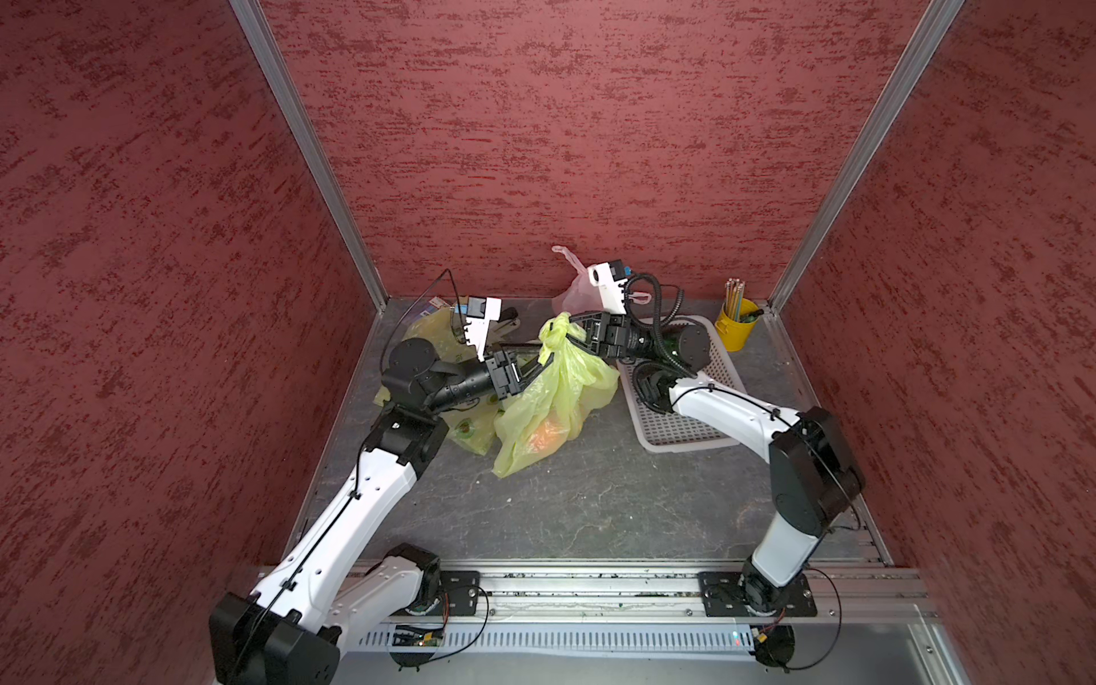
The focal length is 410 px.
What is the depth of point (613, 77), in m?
0.80
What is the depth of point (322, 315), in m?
0.97
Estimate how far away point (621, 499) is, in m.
0.87
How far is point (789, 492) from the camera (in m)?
0.49
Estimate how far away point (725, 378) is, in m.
0.97
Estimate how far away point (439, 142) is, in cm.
90.1
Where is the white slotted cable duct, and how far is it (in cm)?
(377, 637), 71.6 cm
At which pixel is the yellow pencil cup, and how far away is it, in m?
(737, 335), 1.071 m
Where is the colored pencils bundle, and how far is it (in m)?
(734, 287), 1.024 m
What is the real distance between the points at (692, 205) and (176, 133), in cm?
97.4
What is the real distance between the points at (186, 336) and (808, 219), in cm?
130.3
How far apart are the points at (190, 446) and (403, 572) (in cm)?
37.6
